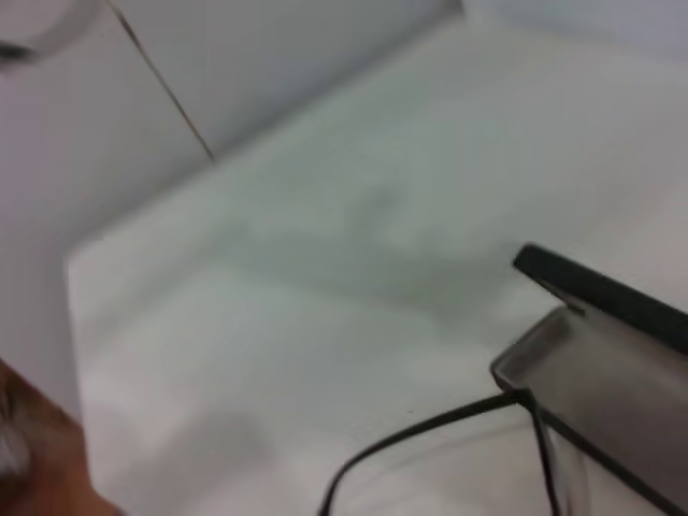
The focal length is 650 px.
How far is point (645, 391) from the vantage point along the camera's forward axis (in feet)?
1.181

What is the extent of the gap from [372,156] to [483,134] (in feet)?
0.387

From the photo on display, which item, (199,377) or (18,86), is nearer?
(199,377)

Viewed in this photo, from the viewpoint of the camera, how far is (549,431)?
36.6 centimetres

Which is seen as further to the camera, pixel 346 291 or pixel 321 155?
pixel 321 155

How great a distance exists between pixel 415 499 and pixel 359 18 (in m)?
0.674

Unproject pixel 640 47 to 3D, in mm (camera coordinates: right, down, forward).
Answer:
(279, -205, 635)

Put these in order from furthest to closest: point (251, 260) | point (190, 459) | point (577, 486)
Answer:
1. point (251, 260)
2. point (190, 459)
3. point (577, 486)

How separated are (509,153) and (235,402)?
321 millimetres

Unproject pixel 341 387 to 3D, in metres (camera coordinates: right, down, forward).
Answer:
(-0.007, 0.089, 0.451)

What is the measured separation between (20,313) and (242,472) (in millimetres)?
606

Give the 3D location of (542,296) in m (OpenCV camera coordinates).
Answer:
(0.130, 0.025, 0.445)

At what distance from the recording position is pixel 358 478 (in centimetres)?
38.6

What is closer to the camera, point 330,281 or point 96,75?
point 330,281

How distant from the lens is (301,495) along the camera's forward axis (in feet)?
1.291

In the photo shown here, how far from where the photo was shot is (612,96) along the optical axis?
59.2cm

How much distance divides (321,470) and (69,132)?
1.920ft

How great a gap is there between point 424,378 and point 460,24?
0.570 meters

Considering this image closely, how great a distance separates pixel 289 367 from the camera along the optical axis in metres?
0.490

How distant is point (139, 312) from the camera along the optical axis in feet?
2.084

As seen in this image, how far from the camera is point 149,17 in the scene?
2.532 ft

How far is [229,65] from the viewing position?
32.67 inches

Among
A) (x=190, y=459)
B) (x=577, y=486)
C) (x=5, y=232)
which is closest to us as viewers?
(x=577, y=486)
